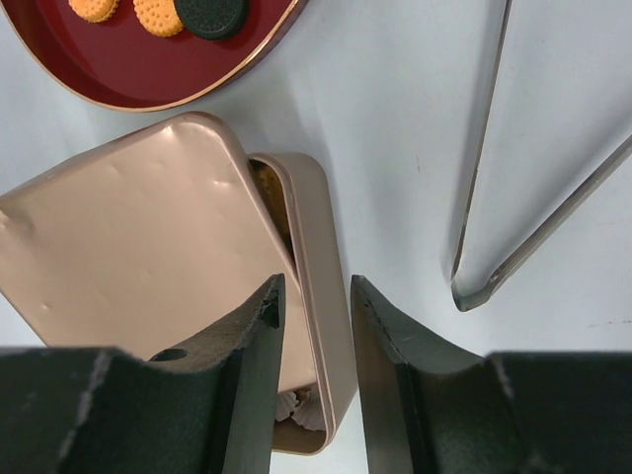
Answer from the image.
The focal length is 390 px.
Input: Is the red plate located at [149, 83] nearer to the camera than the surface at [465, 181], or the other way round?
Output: The surface at [465, 181].
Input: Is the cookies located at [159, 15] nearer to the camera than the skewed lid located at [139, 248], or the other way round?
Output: The skewed lid.
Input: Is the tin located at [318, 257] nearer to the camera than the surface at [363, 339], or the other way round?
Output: The surface at [363, 339].
